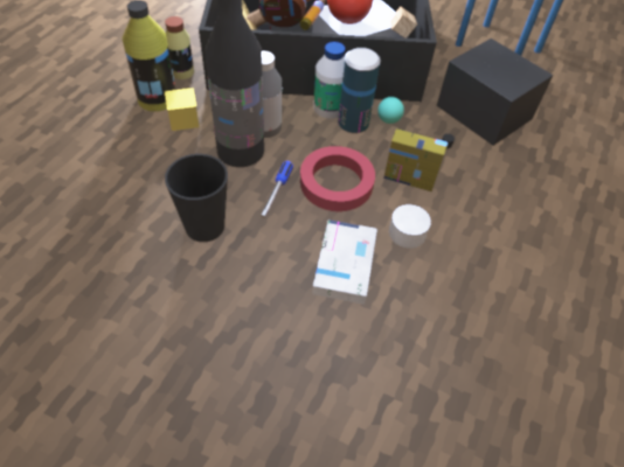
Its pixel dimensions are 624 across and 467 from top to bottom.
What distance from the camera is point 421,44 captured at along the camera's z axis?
88.5 cm

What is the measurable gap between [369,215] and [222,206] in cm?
22.1

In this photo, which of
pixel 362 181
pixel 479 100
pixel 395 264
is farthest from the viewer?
pixel 479 100

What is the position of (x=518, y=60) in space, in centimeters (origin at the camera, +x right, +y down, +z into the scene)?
(33.7, -28.4, 90.7)

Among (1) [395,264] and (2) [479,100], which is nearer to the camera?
(1) [395,264]

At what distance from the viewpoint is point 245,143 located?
82.4 centimetres

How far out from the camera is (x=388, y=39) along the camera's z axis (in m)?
0.882

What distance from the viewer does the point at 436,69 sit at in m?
1.036

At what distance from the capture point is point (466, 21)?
1039 mm

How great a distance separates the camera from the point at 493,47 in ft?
3.036

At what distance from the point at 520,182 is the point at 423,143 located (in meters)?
0.188

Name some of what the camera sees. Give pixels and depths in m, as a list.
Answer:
- bottle (147, 57): 0.846 m
- box (492, 90): 0.860 m

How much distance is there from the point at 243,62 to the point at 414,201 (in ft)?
1.058

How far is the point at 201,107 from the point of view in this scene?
0.942m

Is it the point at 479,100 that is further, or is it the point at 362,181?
the point at 479,100

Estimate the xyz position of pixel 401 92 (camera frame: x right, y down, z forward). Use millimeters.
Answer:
(155, -245, 963)

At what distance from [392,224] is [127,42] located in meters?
0.483

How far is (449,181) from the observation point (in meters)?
0.866
